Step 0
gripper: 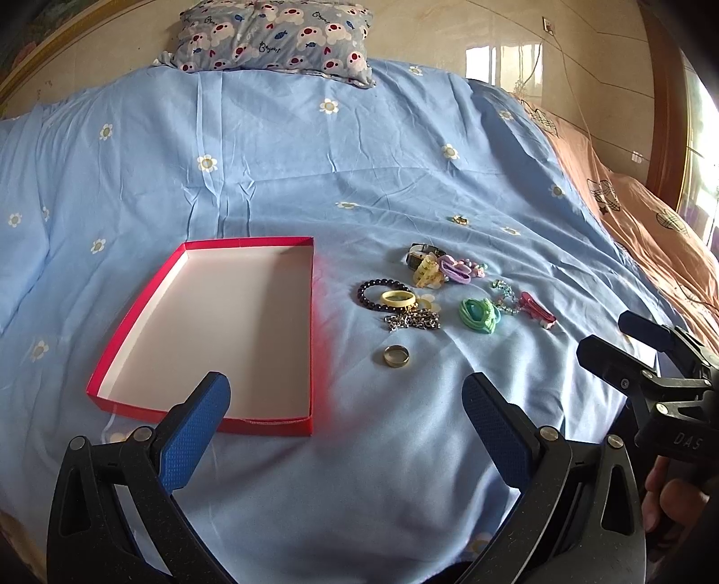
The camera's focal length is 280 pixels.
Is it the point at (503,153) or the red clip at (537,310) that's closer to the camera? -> The red clip at (537,310)
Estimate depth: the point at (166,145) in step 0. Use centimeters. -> 45.8 centimeters
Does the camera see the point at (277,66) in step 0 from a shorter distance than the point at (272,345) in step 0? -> Nope
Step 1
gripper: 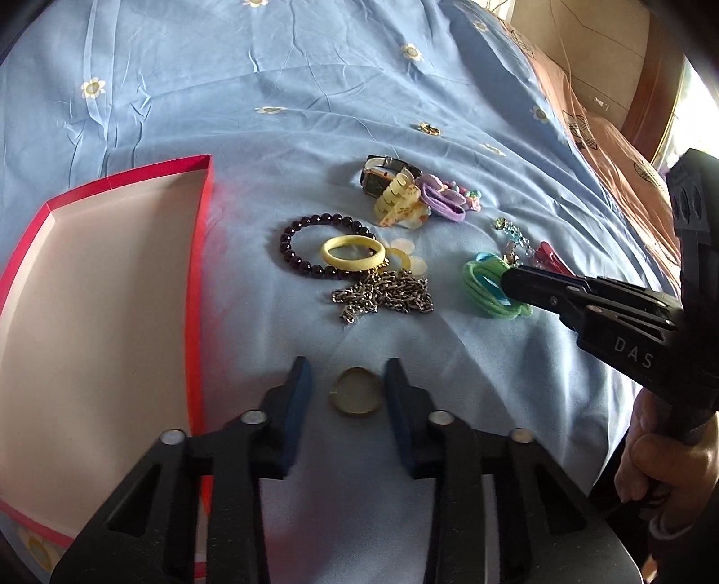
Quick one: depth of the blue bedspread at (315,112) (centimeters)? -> 30.5 centimeters
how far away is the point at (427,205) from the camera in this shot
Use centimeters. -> 19.3 centimeters
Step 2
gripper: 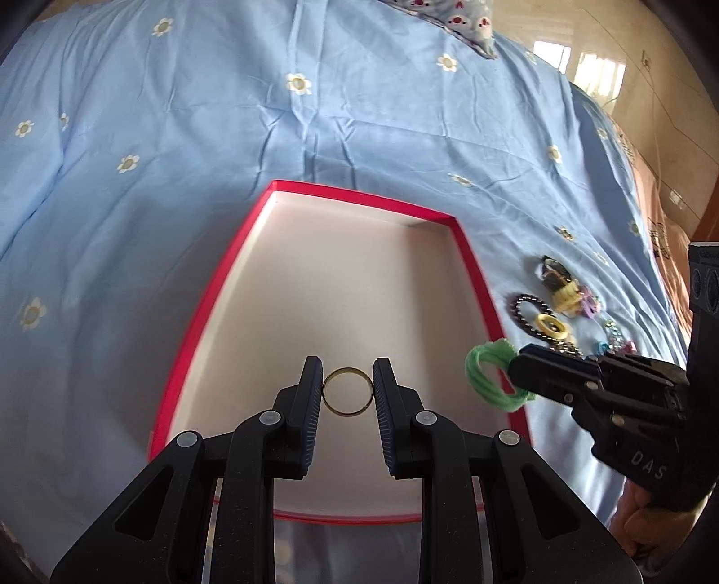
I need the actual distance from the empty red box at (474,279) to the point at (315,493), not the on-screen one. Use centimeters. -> 21.6 centimeters
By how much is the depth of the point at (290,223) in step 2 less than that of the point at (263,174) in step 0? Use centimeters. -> 28.8 centimeters
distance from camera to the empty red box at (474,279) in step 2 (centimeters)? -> 23.7 centimeters
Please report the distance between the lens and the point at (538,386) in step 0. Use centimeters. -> 19.4 centimeters
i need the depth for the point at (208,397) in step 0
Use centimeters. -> 8.7 centimeters
